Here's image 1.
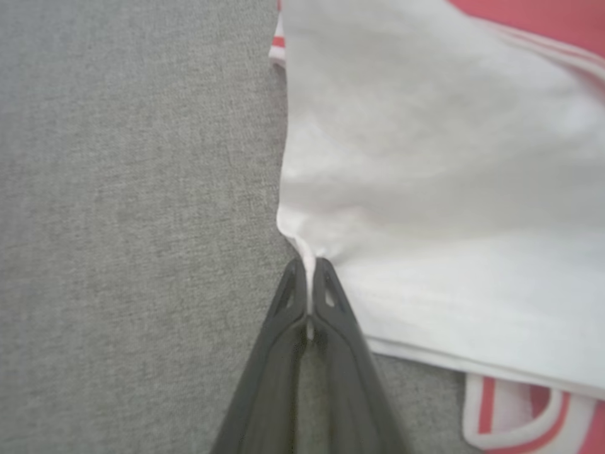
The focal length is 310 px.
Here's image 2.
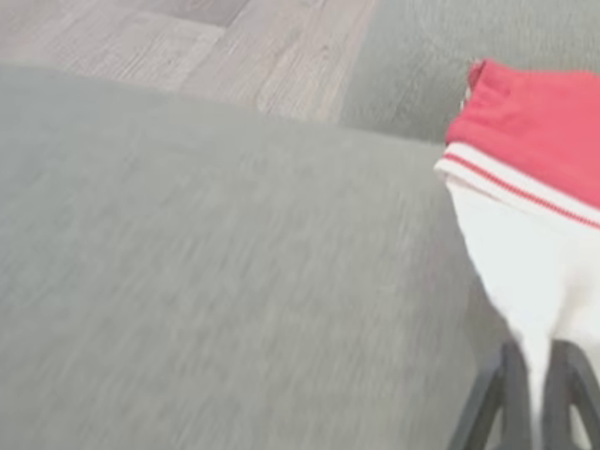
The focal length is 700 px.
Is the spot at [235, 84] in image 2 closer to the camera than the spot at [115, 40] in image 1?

No.

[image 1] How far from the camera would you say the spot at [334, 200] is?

0.099 m.

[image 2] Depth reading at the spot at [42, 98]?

0.297 m.

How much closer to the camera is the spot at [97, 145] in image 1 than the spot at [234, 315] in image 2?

0.083 m.

